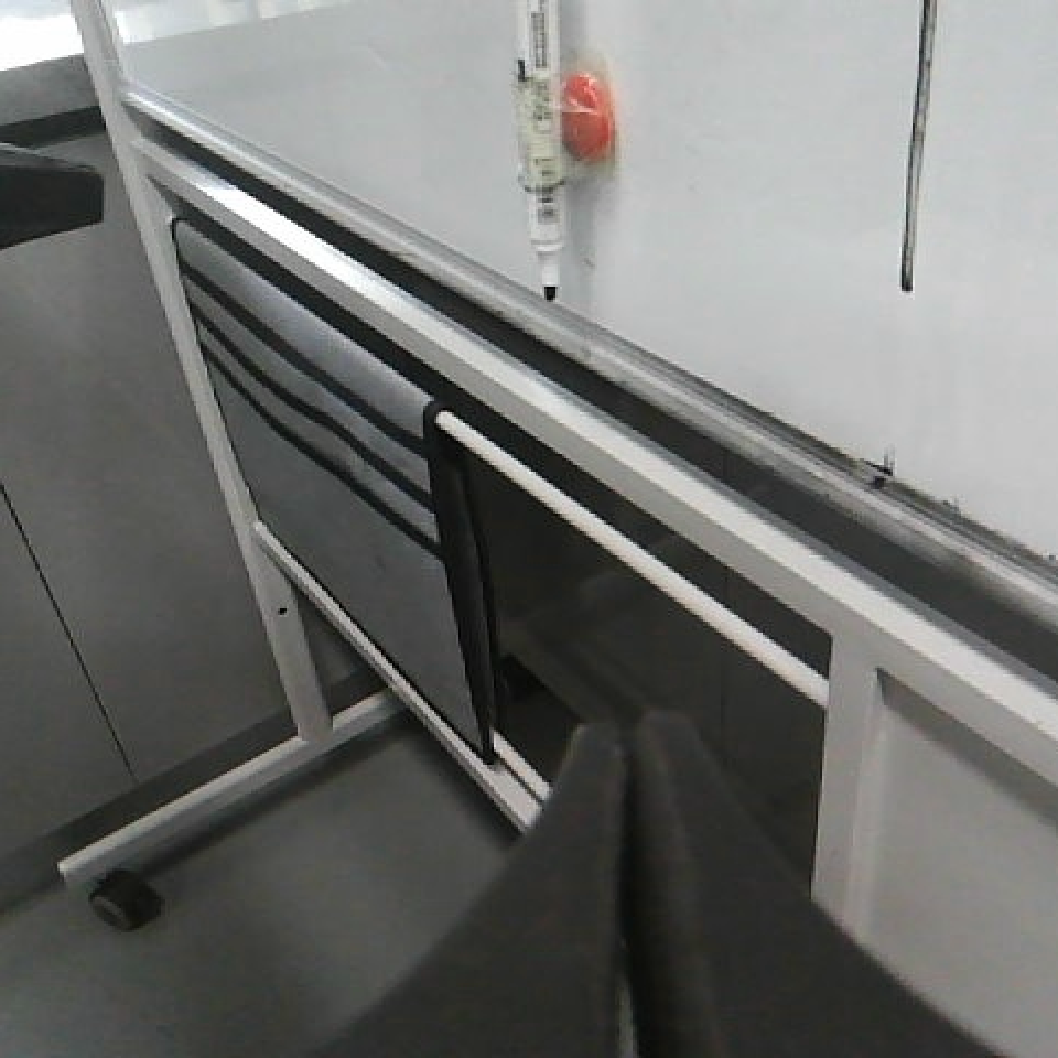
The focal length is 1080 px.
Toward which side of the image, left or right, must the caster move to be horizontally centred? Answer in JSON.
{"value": "right"}
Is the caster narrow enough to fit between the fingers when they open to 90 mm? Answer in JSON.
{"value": true}
